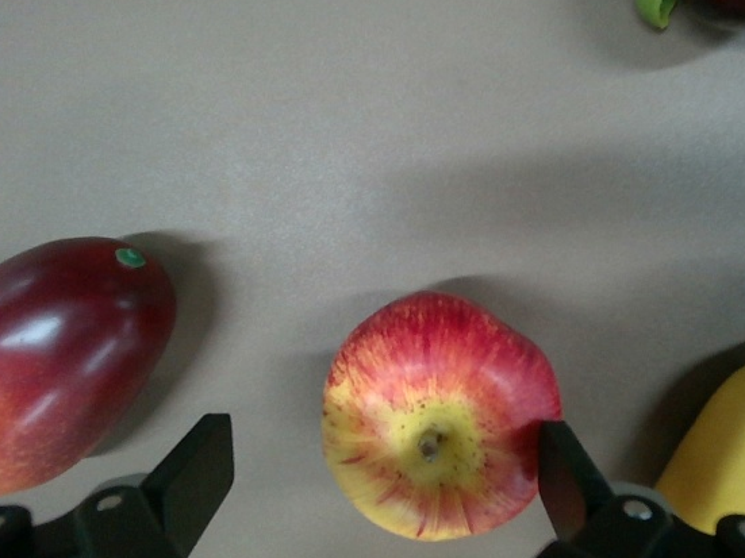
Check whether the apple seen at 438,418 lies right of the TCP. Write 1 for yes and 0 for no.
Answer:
1
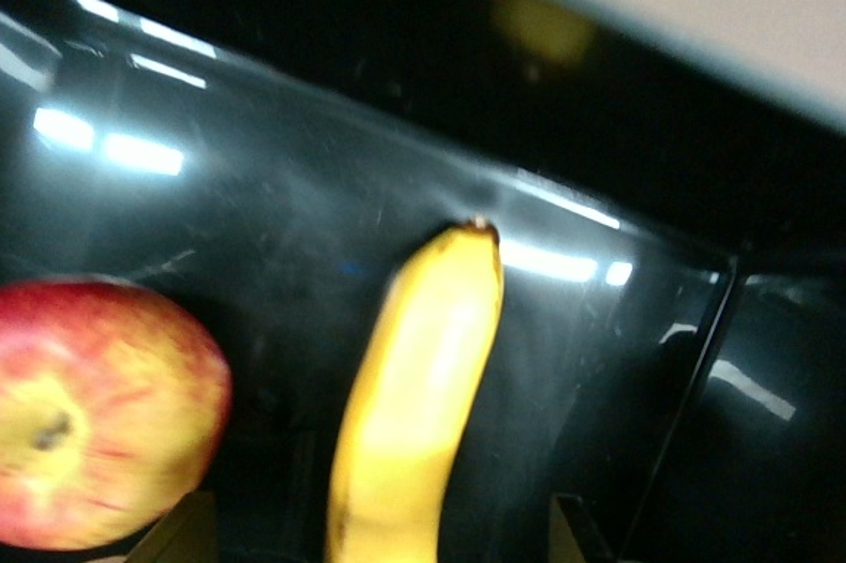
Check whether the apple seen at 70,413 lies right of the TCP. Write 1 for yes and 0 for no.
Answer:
0
